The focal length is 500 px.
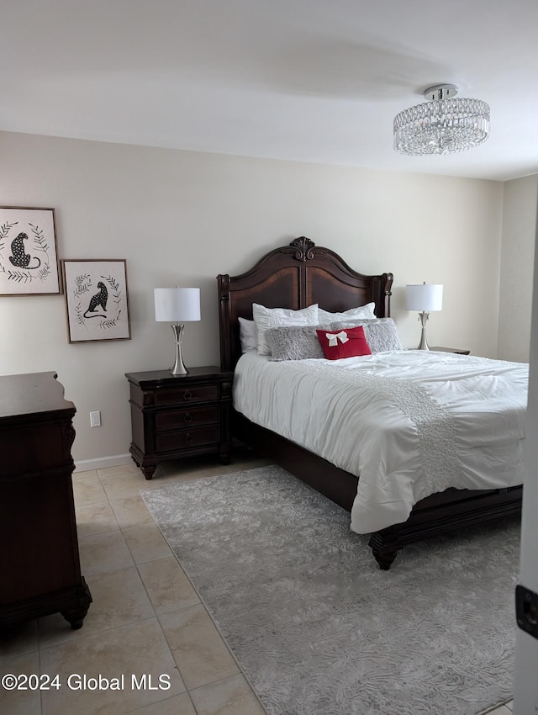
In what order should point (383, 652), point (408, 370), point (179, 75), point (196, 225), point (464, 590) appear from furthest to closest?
1. point (196, 225)
2. point (408, 370)
3. point (179, 75)
4. point (464, 590)
5. point (383, 652)

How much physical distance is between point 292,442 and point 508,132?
9.62ft

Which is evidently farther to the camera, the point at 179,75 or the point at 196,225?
the point at 196,225

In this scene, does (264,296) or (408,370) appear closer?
(408,370)

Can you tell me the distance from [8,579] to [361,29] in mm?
2800

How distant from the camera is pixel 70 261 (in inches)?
151

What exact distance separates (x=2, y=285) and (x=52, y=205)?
2.33 feet

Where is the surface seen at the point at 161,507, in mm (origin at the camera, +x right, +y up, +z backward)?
(-711, -996, -3295)

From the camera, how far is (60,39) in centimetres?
232

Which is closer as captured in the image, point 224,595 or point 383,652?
point 383,652

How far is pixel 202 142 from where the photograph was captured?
13.0 feet

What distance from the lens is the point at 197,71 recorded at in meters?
2.67

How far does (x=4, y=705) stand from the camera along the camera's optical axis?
1699mm

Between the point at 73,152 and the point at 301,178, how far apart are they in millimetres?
1988

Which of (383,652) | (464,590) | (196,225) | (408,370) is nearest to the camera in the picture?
(383,652)

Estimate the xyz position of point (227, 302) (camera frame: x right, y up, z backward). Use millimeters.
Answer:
(-362, 479, -4316)

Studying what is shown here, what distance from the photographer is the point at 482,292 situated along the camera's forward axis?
580 centimetres

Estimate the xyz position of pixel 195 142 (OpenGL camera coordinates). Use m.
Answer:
(-0.59, 1.72, -3.97)

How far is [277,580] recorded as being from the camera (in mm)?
2416

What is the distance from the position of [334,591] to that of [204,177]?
11.1ft

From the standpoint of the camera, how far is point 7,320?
12.1ft

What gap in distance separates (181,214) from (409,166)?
2374 millimetres

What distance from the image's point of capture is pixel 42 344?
3.82 metres
